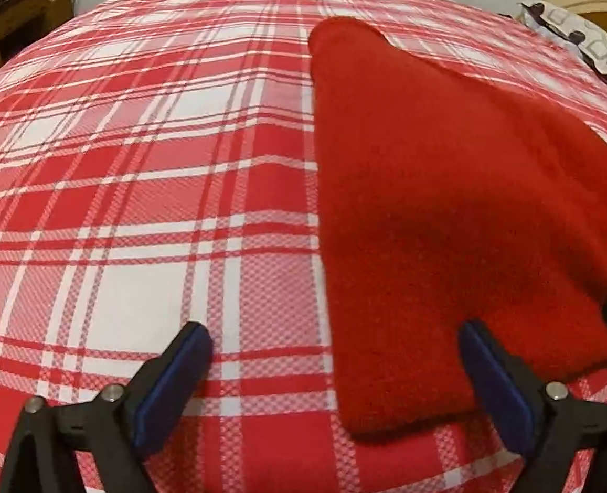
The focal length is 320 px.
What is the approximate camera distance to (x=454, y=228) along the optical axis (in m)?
0.10

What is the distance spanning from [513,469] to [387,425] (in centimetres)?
6.2

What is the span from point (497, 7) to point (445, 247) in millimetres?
2572

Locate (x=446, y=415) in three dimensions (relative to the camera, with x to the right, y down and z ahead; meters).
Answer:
(0.052, 0.064, 0.099)

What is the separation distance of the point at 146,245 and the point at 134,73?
0.23m

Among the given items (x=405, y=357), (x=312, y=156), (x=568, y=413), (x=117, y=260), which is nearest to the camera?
(x=568, y=413)

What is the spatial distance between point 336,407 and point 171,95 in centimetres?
25.1

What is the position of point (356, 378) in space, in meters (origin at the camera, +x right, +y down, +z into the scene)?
(0.017, 0.044, 0.098)

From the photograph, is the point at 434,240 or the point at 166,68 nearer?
the point at 434,240

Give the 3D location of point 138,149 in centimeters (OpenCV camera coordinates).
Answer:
(-11.1, -6.3, 18.6)

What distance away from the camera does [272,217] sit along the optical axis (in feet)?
0.51

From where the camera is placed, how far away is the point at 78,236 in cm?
14.2

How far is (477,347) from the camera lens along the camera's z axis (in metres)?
0.09

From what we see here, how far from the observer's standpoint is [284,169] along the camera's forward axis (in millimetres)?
177

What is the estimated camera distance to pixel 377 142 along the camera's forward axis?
0.12 metres

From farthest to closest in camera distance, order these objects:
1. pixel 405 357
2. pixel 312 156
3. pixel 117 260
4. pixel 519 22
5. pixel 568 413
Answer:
1. pixel 519 22
2. pixel 312 156
3. pixel 117 260
4. pixel 405 357
5. pixel 568 413

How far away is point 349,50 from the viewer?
171 millimetres

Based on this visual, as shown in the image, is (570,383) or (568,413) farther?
(570,383)

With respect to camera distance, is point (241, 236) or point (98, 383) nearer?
point (98, 383)

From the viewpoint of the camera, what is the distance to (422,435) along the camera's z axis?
0.10 metres

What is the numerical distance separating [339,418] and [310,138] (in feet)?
0.53

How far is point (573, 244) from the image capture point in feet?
0.36

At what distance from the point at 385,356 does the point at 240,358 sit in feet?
0.17
